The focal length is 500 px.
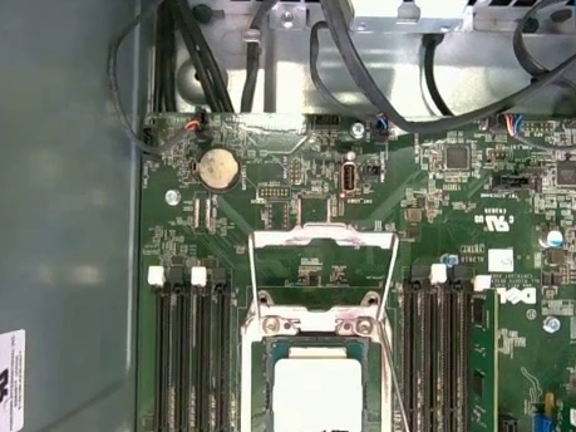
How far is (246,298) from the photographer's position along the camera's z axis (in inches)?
9.84

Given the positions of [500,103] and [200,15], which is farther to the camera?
[200,15]

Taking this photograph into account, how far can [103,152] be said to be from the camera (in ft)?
0.703

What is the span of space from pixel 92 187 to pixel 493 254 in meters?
0.193

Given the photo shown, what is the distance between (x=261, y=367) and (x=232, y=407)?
2.5 cm

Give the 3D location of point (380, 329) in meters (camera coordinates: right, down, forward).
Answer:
(0.046, 0.056, 0.241)

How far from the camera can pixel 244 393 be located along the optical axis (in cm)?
24.3

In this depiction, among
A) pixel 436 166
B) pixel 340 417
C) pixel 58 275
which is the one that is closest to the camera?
pixel 58 275

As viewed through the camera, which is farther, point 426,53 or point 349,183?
point 426,53

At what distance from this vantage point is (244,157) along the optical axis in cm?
26.0

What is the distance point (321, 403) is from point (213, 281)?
79 millimetres

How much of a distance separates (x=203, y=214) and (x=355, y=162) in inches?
3.23

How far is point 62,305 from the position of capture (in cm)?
17.5

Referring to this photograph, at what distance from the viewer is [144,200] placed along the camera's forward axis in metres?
0.257

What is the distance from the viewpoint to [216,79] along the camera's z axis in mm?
274

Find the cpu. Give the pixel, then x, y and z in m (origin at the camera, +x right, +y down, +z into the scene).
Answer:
(320, 402), at (0.016, 0.091, 0.236)

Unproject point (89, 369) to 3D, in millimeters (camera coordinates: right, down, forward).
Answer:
(-80, 62, 196)

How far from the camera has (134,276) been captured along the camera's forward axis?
0.810ft
